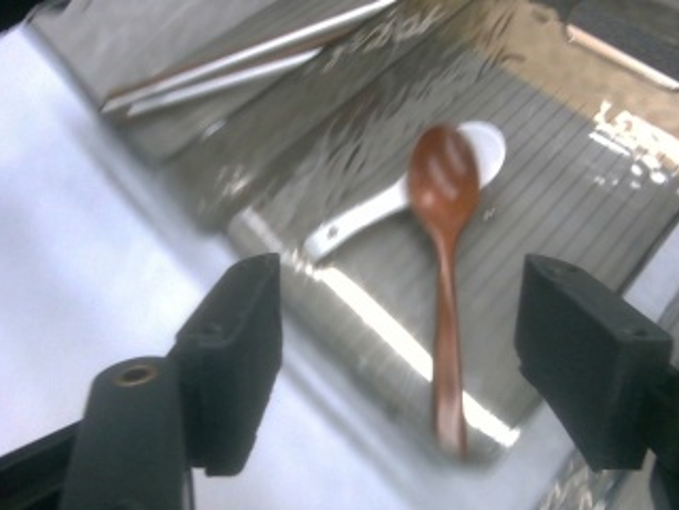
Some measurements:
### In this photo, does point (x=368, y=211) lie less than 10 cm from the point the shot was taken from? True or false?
false

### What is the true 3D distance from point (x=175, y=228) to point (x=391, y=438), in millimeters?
Looks like 181 mm.

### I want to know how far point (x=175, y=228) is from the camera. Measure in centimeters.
Approximately 29.4 cm.

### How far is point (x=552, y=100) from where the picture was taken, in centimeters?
I'd estimate 31.3 cm.

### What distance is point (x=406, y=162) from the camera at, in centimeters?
Approximately 29.7 cm.

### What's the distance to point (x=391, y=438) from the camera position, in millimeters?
I'd say 228 mm.

